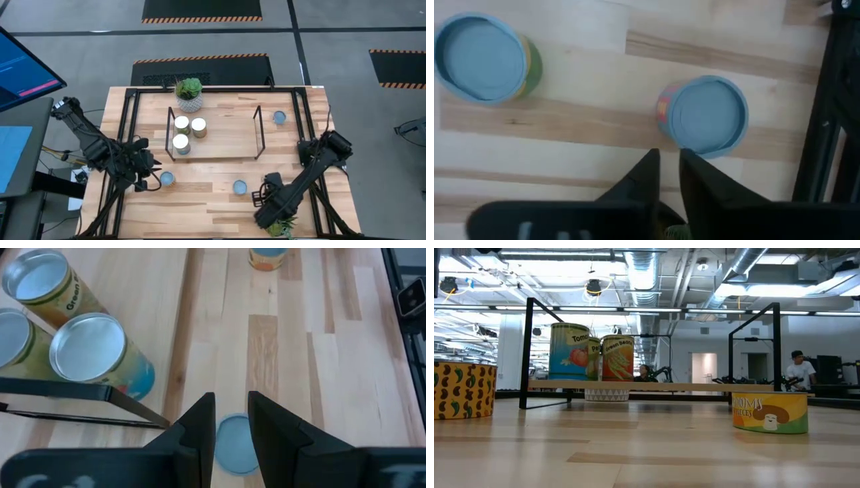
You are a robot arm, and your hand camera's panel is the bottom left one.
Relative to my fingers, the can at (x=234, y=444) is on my right.
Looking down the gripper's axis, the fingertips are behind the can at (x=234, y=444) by 11.2 centimetres.
